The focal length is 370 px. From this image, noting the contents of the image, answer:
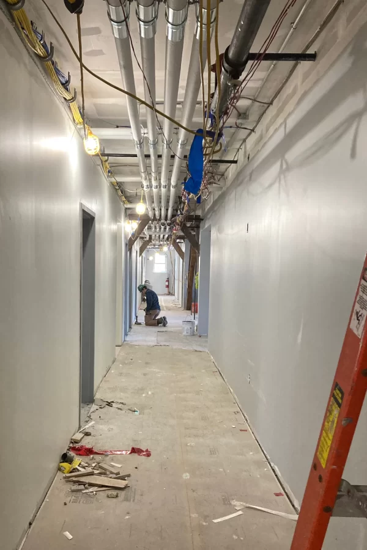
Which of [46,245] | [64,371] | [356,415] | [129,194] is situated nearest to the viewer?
[356,415]

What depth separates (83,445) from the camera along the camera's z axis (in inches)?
117

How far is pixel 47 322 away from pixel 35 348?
0.83ft

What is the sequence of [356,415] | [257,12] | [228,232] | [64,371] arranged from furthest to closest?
[228,232], [64,371], [257,12], [356,415]

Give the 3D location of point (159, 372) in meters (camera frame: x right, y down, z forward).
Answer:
(-0.34, 1.38, 5.20)

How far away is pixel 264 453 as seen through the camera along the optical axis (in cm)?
292

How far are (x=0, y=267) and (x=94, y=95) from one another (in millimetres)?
2163

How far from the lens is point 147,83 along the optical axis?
7.26 feet

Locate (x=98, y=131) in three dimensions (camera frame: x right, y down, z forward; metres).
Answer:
(-0.81, -1.37, 3.49)

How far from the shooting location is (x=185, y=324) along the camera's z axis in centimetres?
816

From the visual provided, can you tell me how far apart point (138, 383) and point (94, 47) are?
144 inches

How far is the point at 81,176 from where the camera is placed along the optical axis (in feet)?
10.3

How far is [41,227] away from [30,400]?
95 centimetres

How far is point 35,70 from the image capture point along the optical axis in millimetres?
1978

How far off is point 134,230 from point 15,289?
728cm

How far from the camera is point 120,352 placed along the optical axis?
6.37 m

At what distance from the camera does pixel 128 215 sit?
8.51m

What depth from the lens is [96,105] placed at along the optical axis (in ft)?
10.9

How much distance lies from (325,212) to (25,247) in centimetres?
156

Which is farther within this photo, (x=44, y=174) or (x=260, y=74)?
(x=260, y=74)

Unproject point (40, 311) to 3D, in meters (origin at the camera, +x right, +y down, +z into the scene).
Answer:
(-0.82, 0.21, 2.11)

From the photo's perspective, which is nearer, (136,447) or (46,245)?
(46,245)
